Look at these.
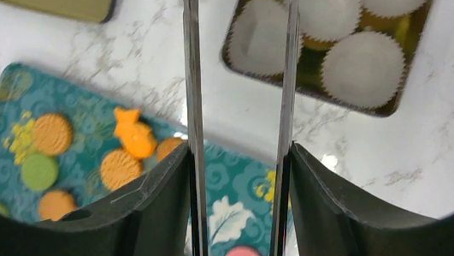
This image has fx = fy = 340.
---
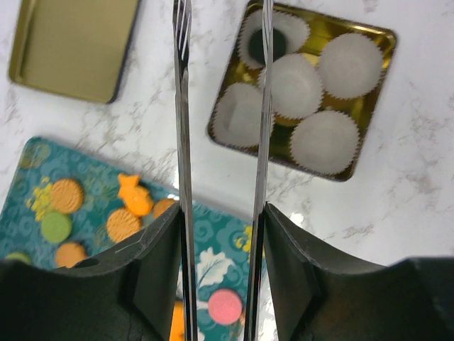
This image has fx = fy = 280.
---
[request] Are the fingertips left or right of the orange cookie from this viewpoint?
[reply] right
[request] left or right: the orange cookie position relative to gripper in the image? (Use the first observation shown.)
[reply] left
